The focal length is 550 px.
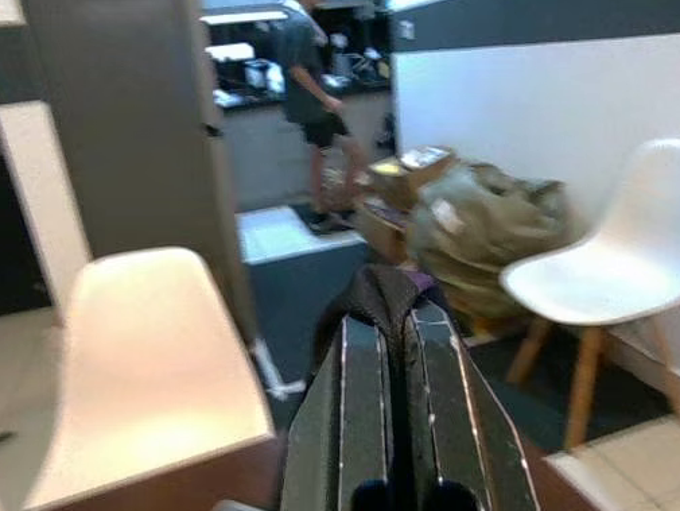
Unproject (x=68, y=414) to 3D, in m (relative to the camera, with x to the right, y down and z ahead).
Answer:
(-0.494, 0.289, 1.007)

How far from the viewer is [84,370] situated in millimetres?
1014

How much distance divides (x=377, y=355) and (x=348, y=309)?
19mm

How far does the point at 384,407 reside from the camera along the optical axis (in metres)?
0.076

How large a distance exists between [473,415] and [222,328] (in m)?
0.998

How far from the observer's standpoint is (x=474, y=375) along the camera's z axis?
0.284ft

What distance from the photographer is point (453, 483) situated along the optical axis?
6.8cm

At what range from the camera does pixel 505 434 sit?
77mm

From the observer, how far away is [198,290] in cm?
104.5

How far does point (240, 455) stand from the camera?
1.921ft

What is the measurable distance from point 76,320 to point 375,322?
41.76 inches

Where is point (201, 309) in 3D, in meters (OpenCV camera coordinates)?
(-0.261, 0.101, 1.041)

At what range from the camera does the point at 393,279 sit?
0.113 metres

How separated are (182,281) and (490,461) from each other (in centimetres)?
102.7

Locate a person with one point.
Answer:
(309,84)
